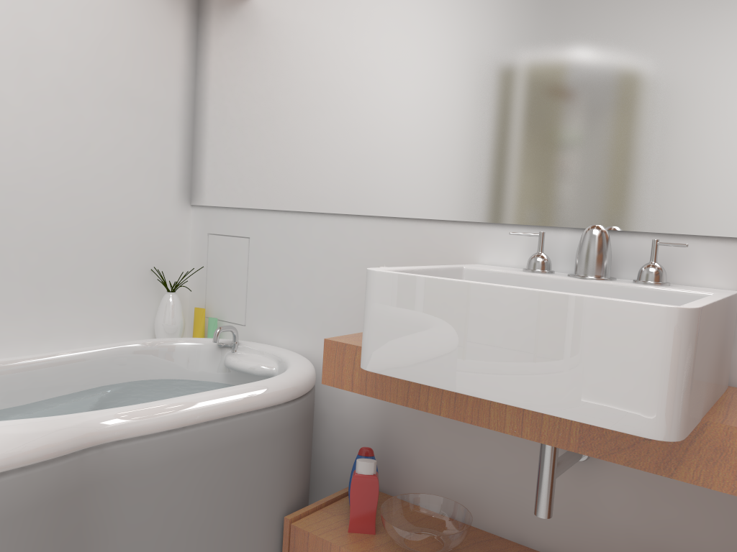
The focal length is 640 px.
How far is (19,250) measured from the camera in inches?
80.4

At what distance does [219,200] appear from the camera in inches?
96.3

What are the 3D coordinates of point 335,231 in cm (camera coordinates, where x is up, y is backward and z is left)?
(15, -212, 11)

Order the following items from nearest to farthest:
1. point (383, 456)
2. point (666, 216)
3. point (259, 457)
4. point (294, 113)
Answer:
point (666, 216)
point (259, 457)
point (383, 456)
point (294, 113)

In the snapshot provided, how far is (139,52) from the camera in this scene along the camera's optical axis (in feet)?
7.57

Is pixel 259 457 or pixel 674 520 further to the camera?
pixel 259 457

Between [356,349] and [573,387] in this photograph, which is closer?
[573,387]

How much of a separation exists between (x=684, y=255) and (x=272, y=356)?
1285mm

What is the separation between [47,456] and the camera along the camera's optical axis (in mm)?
1193

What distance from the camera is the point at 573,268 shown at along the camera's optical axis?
164 cm

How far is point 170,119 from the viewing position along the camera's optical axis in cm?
244

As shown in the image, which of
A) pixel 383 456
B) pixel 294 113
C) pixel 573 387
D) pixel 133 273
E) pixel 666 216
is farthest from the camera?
pixel 133 273

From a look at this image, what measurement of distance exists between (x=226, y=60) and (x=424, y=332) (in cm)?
159

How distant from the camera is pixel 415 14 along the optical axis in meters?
1.90

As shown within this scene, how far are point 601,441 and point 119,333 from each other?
177 centimetres

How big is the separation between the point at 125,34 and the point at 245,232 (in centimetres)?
81

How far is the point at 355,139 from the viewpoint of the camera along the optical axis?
2.04 metres

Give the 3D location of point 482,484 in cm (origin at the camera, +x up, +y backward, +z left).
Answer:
(-60, -182, -33)

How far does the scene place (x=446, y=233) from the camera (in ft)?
6.12

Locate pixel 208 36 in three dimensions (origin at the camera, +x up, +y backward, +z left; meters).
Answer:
(0.92, -2.46, 0.62)

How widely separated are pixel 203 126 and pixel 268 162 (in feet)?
1.29

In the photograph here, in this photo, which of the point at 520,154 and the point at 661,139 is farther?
the point at 520,154

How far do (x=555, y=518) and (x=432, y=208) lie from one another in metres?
0.92
